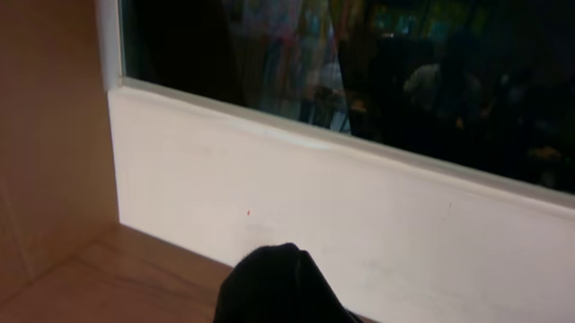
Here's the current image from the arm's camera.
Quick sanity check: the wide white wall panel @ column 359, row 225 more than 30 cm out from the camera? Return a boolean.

true

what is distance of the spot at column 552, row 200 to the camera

46.5 cm

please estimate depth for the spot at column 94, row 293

57.1 cm

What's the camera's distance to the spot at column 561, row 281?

49.1 cm

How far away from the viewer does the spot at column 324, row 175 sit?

54.8 cm

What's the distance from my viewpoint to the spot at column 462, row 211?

49.8 cm

